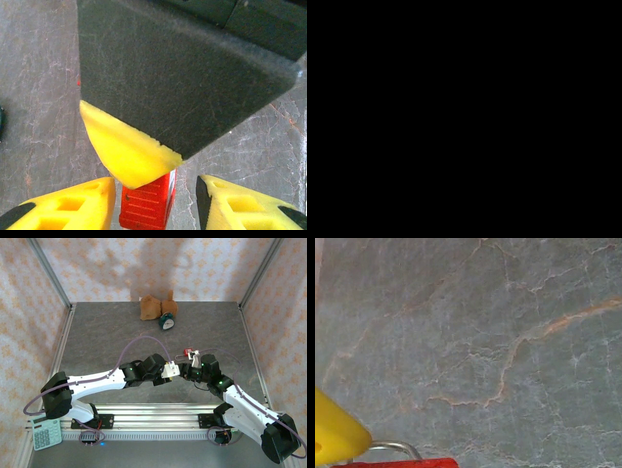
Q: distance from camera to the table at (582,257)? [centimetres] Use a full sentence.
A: Measured from the camera, the table at (582,257) is 23.8 cm away.
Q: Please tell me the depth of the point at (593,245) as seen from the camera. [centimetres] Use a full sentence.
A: The z-distance from the camera to the point at (593,245) is 23.2 cm.
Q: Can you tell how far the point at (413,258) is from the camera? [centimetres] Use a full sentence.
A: Along the camera's viewing axis, the point at (413,258) is 39.9 cm out.
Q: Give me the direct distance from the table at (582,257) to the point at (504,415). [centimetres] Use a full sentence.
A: The 3D distance between the table at (582,257) and the point at (504,415) comes to 11.2 cm.
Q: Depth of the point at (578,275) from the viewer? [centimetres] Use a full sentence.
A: The range from the camera to the point at (578,275) is 23.9 cm.
